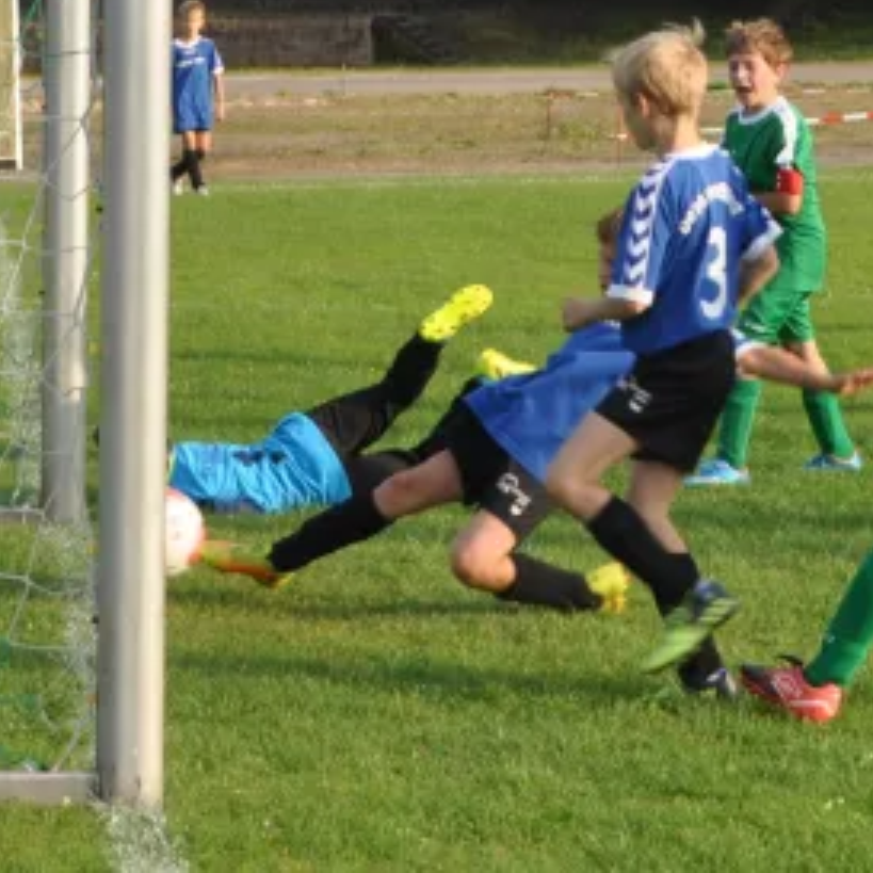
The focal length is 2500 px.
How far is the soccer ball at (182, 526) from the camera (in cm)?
687.1
